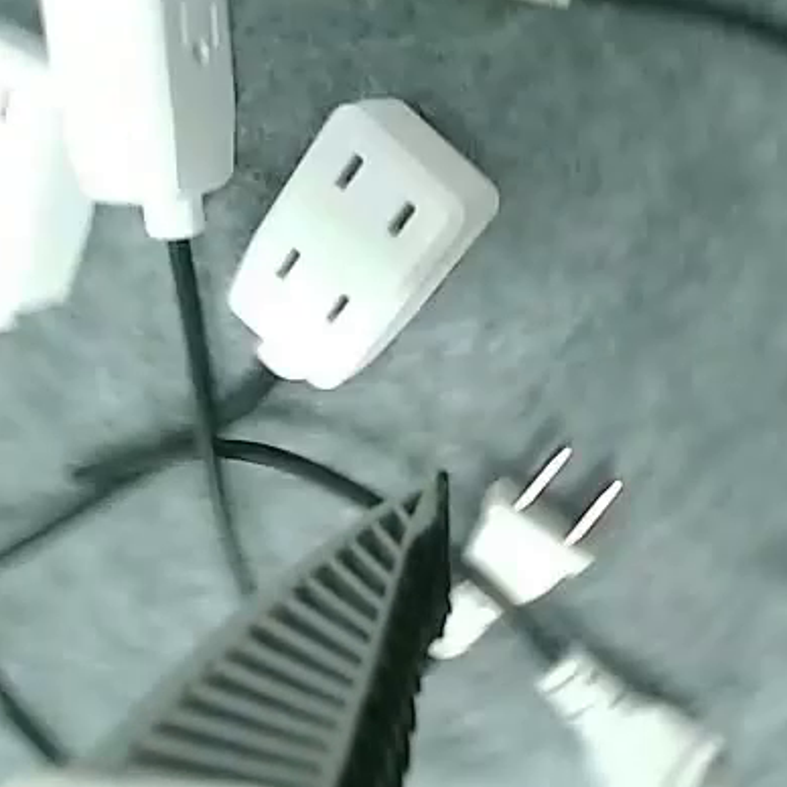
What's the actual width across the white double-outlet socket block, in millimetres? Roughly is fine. roughly 30 mm
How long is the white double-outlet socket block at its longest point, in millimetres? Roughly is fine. close to 51 mm
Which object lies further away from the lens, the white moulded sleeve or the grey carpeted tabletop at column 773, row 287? The white moulded sleeve is further away.
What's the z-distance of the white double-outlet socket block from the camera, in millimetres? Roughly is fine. That's 151 mm.
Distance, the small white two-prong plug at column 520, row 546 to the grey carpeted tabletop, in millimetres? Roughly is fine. The distance is about 68 mm.
